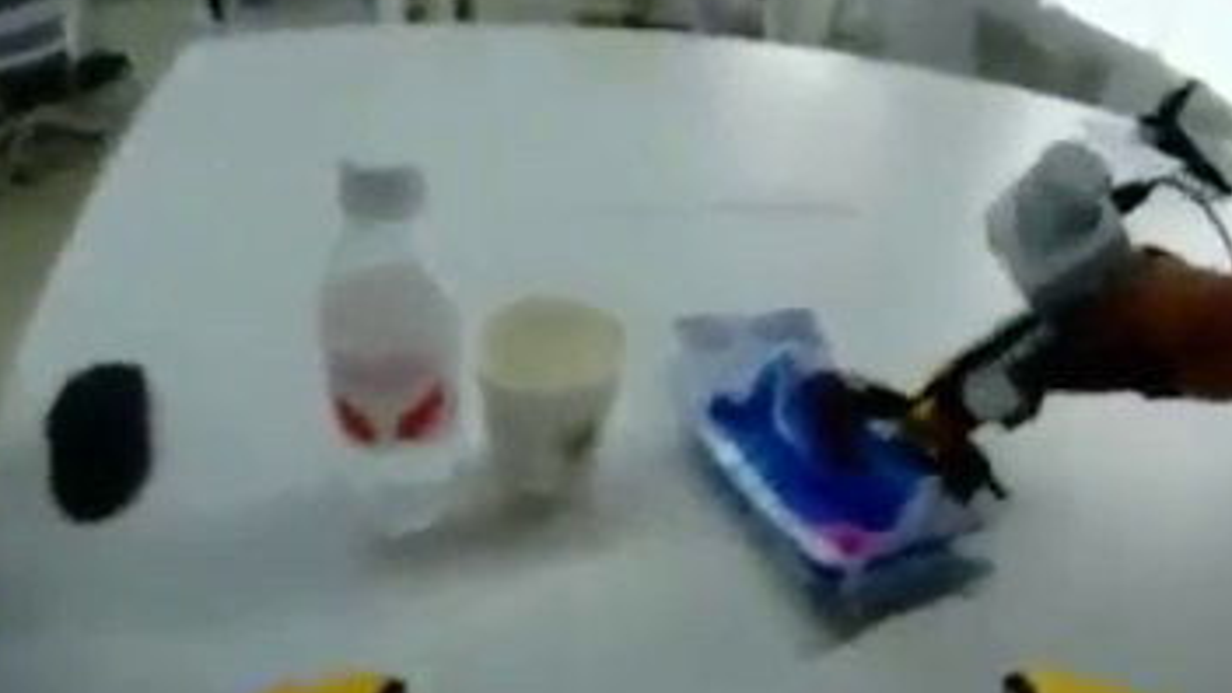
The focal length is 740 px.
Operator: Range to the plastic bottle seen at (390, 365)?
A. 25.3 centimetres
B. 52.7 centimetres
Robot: A
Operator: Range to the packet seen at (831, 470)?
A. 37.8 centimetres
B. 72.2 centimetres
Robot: A
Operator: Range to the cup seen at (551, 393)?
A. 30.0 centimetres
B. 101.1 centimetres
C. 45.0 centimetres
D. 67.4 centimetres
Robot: A
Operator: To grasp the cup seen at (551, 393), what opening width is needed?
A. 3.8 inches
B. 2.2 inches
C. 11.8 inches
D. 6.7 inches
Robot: B
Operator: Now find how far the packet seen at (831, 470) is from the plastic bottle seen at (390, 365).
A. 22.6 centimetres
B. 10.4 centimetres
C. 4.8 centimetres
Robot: A
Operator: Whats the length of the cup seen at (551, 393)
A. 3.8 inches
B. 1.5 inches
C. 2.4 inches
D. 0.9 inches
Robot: A
